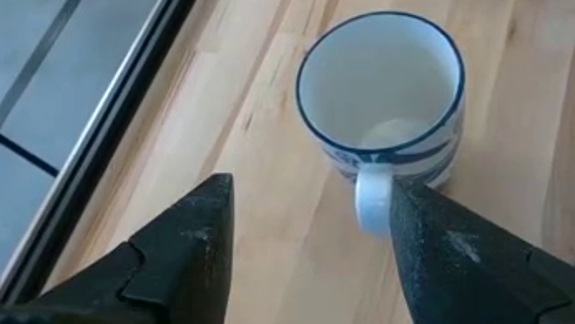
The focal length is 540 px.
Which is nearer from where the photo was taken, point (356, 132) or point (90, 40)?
point (356, 132)

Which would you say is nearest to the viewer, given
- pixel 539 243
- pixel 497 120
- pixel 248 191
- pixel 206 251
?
pixel 206 251

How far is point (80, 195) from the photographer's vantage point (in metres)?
0.420

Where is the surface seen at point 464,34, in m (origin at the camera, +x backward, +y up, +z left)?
(-0.393, 0.095, -0.130)

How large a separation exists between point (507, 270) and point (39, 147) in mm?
1751

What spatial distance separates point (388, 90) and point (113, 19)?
65.41 inches

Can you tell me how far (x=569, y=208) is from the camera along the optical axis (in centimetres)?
32.0

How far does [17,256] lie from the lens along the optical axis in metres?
0.395

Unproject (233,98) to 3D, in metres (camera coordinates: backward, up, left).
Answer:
(-0.431, 0.052, 0.044)

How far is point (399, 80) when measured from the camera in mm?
337

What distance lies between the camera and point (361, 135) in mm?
374

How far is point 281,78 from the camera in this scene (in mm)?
426

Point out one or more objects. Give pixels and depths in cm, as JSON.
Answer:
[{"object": "mug", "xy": [381, 100], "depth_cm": 35.5}]

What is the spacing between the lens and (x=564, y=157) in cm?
33.3

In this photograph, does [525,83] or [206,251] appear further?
[525,83]

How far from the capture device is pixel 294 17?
1.481 ft

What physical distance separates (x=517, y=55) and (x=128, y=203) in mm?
305

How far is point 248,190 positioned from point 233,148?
0.125 ft
